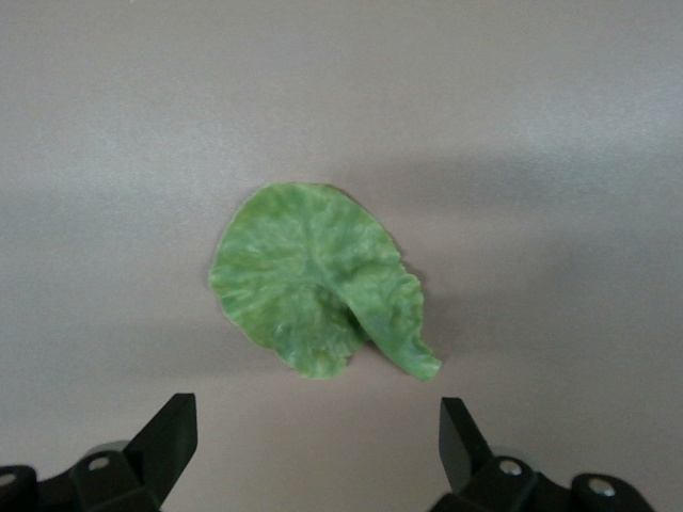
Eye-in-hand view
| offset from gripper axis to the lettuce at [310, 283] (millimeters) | 10 left, 42 up |
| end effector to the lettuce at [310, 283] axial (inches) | 3.3 |
